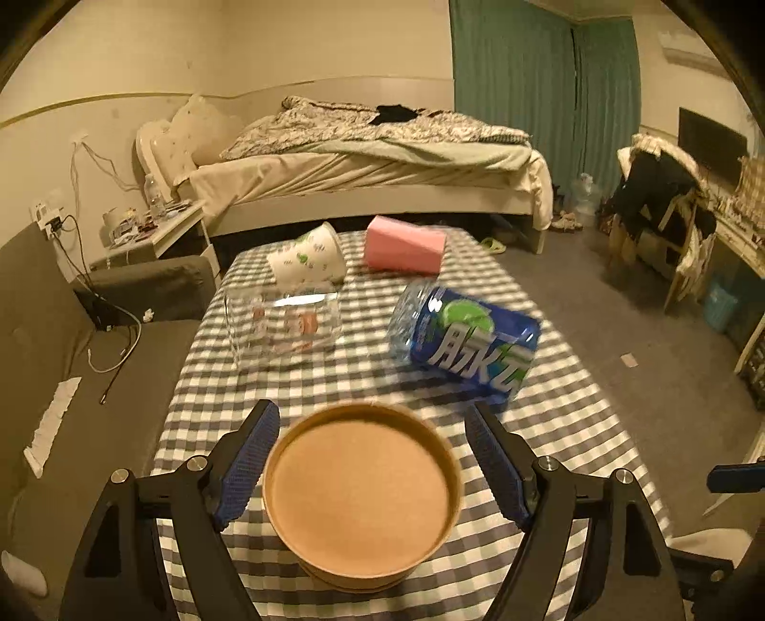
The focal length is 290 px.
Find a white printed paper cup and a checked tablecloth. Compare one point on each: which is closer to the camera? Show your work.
White printed paper cup: at (309, 261), depth ≈ 31.7 cm
Checked tablecloth: at (550, 421), depth ≈ 19.7 cm
Depths: 19.7 < 31.7
Answer: checked tablecloth
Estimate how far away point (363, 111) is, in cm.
162.9
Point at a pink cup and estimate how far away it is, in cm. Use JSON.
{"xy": [404, 251], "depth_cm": 34.9}
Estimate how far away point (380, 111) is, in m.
1.683
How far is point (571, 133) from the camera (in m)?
2.270
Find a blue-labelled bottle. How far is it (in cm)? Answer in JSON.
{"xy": [466, 342], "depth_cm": 19.8}
